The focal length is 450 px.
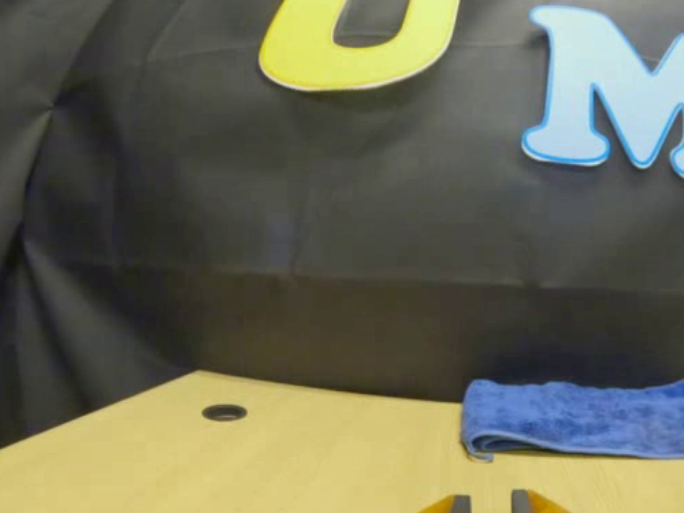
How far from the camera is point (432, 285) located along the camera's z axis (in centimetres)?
57.9

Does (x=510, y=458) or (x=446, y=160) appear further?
(x=446, y=160)

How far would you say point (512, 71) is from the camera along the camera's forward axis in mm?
577

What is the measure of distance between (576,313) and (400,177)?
0.33 metres

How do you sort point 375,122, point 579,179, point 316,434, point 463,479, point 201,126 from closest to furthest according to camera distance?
1. point 463,479
2. point 316,434
3. point 579,179
4. point 375,122
5. point 201,126

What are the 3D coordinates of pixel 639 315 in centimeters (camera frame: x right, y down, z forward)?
(40.7, 8.6, 49.6)

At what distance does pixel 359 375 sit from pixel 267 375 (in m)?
0.16

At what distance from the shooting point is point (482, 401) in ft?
1.67

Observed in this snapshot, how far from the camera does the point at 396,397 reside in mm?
614

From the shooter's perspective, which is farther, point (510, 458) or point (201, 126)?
point (201, 126)

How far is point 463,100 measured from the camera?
0.59m

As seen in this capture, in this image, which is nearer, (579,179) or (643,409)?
(643,409)

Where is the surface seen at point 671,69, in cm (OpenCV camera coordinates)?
(48.3, -37.7, 50.1)

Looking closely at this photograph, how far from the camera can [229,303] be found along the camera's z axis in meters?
0.67

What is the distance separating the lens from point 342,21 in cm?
66.0

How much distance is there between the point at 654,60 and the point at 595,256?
405mm

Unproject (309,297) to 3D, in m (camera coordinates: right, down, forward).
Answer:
(-0.047, 0.065, 0.630)

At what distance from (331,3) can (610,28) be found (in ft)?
1.57

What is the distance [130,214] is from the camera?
693 mm

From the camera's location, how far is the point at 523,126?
1.843 feet

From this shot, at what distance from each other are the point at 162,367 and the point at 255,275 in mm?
279

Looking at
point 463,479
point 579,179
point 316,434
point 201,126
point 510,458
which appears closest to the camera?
point 463,479

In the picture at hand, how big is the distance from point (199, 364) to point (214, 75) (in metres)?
0.55
